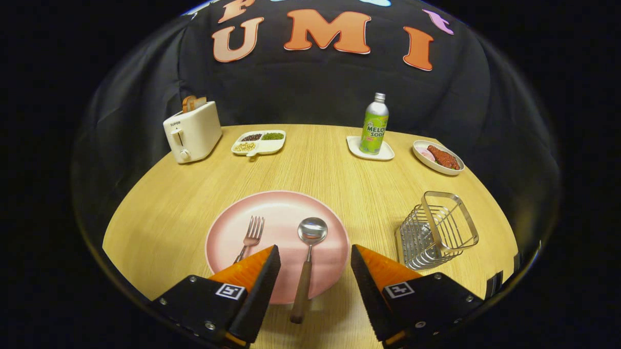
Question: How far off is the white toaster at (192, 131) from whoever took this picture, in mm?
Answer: Its depth is about 356 millimetres.

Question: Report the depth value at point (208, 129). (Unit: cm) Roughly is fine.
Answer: I'd estimate 42 centimetres.

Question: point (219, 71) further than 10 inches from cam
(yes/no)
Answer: yes

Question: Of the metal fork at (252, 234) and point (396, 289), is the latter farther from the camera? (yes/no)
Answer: no

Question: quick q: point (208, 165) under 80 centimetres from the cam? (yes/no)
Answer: yes

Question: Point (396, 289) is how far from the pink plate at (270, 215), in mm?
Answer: 231 millimetres or so.

